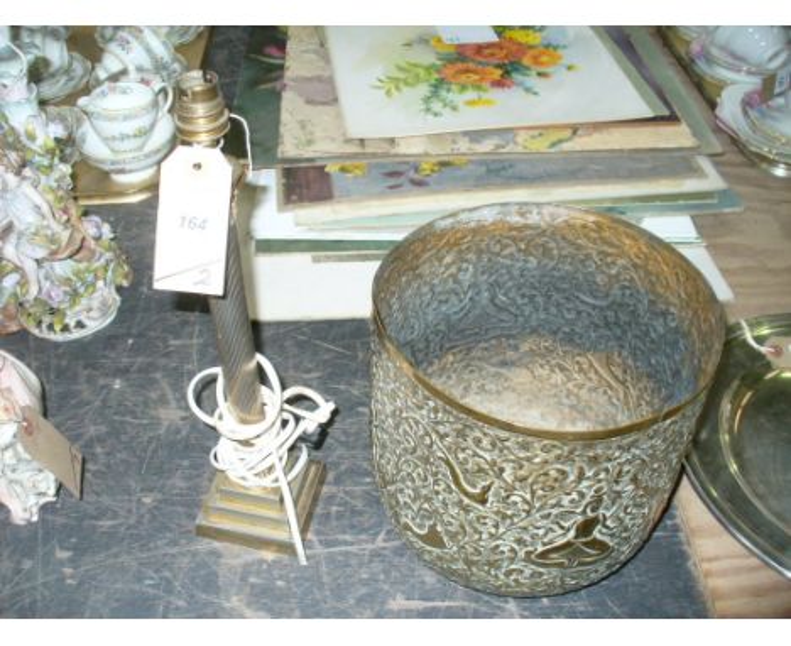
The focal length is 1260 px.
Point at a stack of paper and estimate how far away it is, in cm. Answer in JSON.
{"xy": [455, 142], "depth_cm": 114.1}
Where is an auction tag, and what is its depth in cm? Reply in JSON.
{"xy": [193, 220], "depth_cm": 79.4}
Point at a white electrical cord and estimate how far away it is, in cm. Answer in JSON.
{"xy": [262, 437], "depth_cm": 92.8}
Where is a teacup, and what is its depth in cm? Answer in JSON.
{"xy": [125, 112], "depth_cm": 118.2}
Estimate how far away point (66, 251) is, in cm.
103.7
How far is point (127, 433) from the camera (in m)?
1.03
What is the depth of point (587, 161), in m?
1.15
